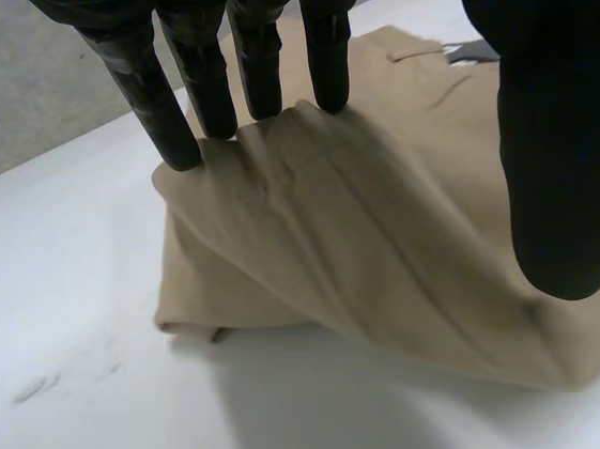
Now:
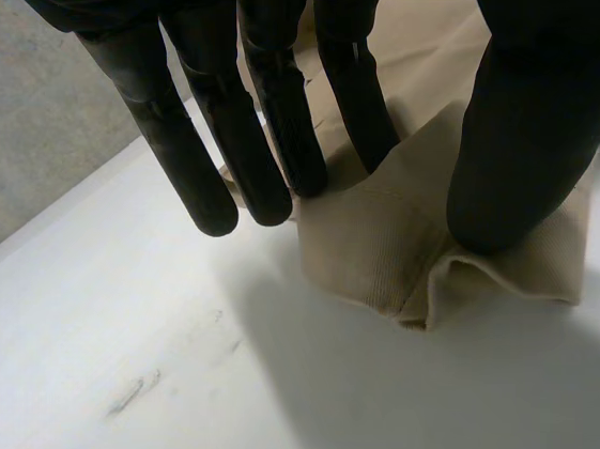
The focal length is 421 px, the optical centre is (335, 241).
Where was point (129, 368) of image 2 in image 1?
[37, 368]
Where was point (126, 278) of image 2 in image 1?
[50, 287]
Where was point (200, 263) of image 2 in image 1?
[110, 291]
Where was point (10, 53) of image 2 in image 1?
out of view
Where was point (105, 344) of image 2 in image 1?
[21, 344]
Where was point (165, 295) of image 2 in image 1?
[77, 312]
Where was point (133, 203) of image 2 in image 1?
[71, 210]
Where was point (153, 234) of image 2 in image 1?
[81, 251]
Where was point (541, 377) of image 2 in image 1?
[271, 425]
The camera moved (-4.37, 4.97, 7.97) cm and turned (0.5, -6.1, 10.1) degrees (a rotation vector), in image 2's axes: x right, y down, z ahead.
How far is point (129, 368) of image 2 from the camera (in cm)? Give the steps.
Same point in image 1: (37, 368)
Lens distortion: small
With the camera's turn undone = (37, 368) rotated by (-0.5, 6.1, -10.1) degrees = (124, 408)
Shift in y = 408 − 368 = 40 px
Pixels from centre = 408 − 241 = 167 px
Depth = (focal length × move down − pixels from centre × move ahead) / shift = (421 × 4.97 − 167 × 7.97) / 40 = (2092.37 − 1330.99) / 40 = 761.38 / 40 = 19.0 cm
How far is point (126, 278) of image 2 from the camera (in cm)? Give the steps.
Same point in image 1: (50, 287)
Lens distortion: small
With the camera's turn undone = (50, 287) rotated by (-0.5, 6.1, -10.1) degrees = (122, 330)
Shift in y = 330 − 278 = 52 px
Pixels from centre = 330 − 241 = 89 px
Depth = (focal length × move down − pixels from centre × move ahead) / shift = (421 × 4.97 − 89 × 7.97) / 52 = (2092.37 − 709.33) / 52 = 1383.04 / 52 = 26.6 cm
